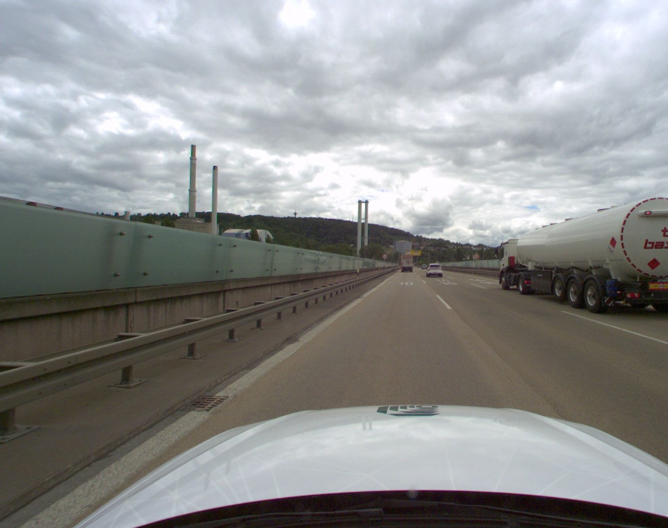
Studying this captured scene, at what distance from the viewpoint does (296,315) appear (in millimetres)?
11163

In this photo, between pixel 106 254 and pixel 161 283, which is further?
pixel 161 283

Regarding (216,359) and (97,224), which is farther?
(216,359)

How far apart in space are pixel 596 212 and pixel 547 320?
507cm

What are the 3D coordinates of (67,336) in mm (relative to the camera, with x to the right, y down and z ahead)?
(-3245, 900, 5432)

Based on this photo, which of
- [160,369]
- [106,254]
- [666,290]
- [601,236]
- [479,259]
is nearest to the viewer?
[160,369]

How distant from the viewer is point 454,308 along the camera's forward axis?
1251 cm

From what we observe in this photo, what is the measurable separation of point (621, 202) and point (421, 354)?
9.06 meters

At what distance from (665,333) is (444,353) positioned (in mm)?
5219

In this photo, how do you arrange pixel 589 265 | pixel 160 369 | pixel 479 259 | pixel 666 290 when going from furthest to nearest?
1. pixel 479 259
2. pixel 589 265
3. pixel 666 290
4. pixel 160 369

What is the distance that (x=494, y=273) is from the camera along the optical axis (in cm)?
3894

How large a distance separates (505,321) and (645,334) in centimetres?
313

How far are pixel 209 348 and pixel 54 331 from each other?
217 centimetres

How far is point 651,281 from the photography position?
8.90 m

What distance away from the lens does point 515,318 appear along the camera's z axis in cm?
970

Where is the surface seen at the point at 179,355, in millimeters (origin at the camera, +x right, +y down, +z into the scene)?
(-2330, 1423, 6469)

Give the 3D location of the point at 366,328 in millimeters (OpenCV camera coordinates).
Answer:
(880, 1537, 9030)

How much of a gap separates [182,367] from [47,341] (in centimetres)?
147

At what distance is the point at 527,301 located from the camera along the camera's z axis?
46.9 ft

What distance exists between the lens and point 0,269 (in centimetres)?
464

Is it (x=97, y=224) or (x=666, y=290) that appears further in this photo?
(x=666, y=290)

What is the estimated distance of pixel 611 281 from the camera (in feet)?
30.6

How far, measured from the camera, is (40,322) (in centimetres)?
512
